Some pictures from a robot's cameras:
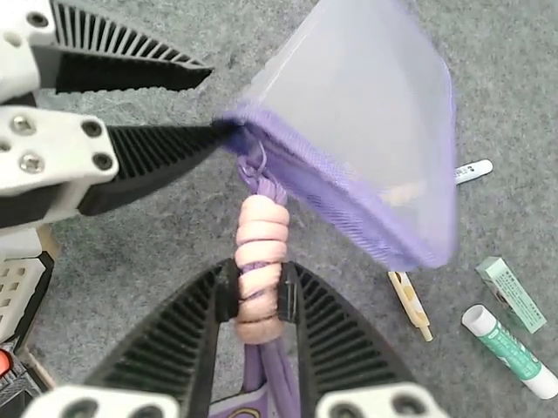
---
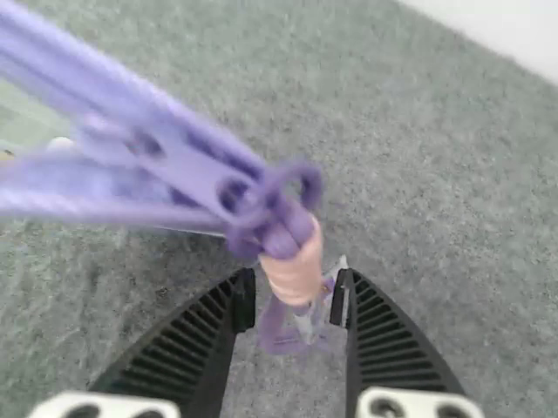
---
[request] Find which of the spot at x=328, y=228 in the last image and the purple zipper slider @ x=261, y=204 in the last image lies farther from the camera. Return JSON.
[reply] {"estimate": "spot at x=328, y=228 in the last image"}
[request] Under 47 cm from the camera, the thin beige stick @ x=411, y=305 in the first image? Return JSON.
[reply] {"estimate": true}
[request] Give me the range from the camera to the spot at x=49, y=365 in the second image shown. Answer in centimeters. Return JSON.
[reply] {"estimate_cm": 22.0}
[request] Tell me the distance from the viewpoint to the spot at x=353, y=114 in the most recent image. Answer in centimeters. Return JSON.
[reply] {"estimate_cm": 32.2}
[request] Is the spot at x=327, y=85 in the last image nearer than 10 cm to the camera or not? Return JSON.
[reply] {"estimate": false}
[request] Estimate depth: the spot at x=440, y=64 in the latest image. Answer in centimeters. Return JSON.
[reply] {"estimate_cm": 35.9}
